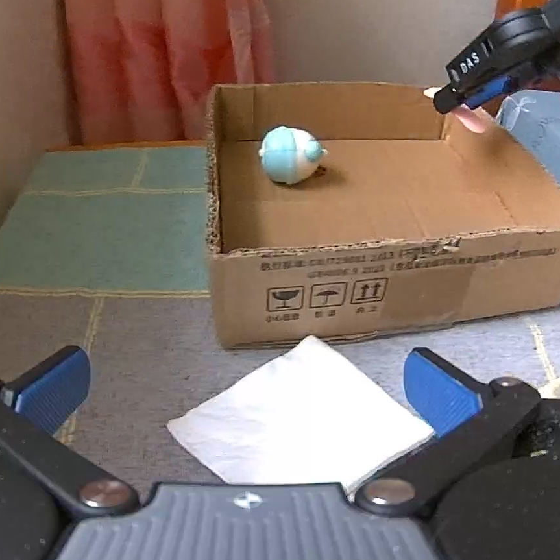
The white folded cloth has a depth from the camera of 23.7 cm.
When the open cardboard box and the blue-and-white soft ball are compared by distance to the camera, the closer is the open cardboard box.
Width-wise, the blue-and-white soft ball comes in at 5.1 cm.
